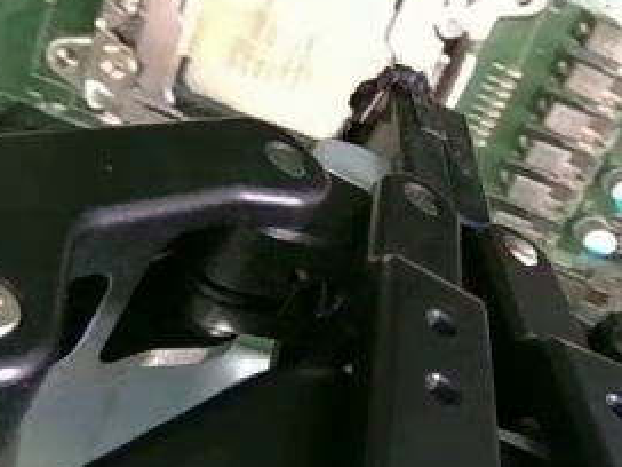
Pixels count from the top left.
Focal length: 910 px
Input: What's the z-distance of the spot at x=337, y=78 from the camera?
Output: The camera is 21.1 cm from the spot at x=337, y=78.
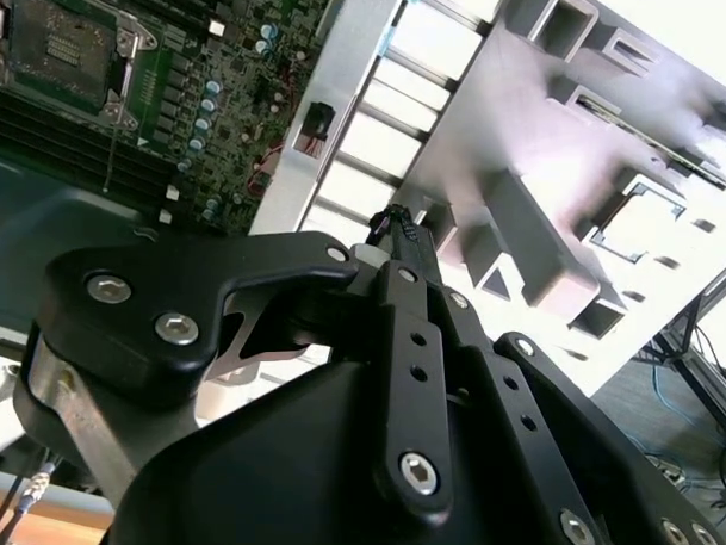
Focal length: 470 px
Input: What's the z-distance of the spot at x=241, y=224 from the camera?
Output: The camera is 36.0 cm from the spot at x=241, y=224.
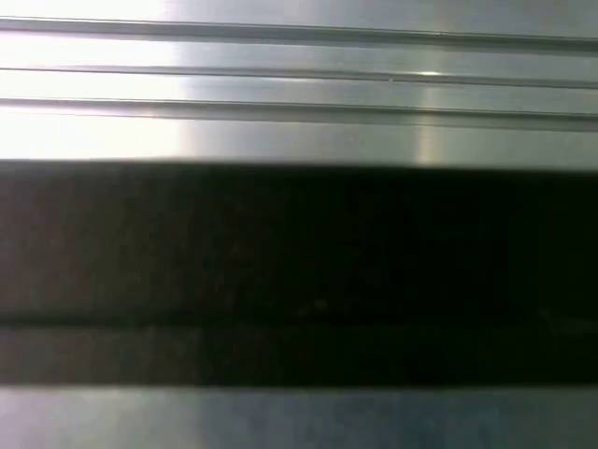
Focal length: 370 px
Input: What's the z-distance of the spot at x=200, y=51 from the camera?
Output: The camera is 18.6 cm from the spot at x=200, y=51.
